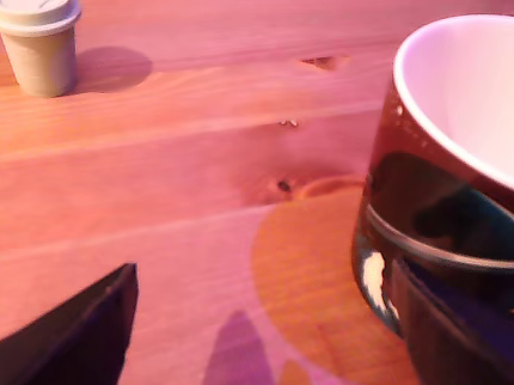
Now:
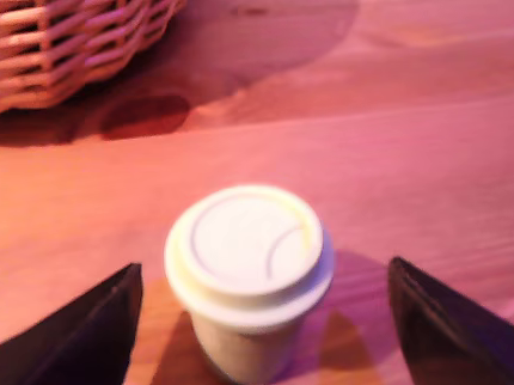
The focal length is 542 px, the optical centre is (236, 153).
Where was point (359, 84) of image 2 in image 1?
out of view
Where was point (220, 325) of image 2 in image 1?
[11, 35]
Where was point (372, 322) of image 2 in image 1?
[124, 76]
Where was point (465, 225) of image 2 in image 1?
[197, 38]
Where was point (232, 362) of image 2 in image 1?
[30, 77]
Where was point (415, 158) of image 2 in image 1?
[181, 6]
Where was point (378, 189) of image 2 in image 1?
[151, 20]
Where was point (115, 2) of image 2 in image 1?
out of view
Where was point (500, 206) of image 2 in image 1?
[223, 30]
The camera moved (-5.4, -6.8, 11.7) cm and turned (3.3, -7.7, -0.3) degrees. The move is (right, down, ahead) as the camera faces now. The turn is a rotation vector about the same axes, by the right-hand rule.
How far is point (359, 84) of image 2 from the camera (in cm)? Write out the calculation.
Match in image 1: out of view, so can't triangulate
Estimated depth ~ 23.6 cm
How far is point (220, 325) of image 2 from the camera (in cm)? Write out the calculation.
Match in image 1: (11, 35)
Lens distortion: small
With the camera's turn undone = (11, 35) rotated by (-3.3, 7.7, 0.3) degrees = (95, 71)
Shift in y = 71 - 325 = -254 px
Pixels from centre = 71 - 153 = -82 px
Depth = (focal length * move down - pixels from centre * move ahead) / shift = (542 * (-6.8) - (-82) * 11.7) / (-254) = (-3685.6 - (-959.4)) / (-254) = -2726.2 / (-254) = 10.7 cm
